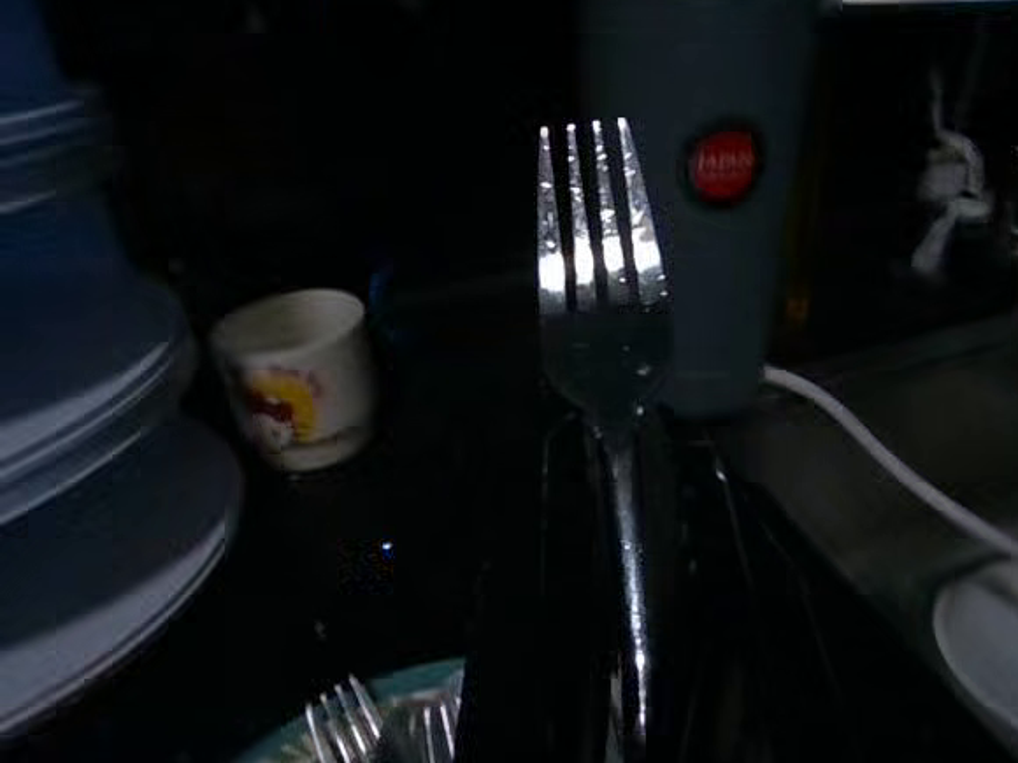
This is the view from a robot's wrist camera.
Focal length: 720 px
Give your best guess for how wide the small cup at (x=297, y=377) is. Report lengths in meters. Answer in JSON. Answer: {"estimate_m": 0.080}
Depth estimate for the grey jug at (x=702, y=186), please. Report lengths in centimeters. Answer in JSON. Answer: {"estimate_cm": 37.9}
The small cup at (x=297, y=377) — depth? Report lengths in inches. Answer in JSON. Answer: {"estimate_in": 15.6}
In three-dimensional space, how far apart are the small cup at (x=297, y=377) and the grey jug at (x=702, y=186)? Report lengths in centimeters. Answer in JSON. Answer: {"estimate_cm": 24.5}
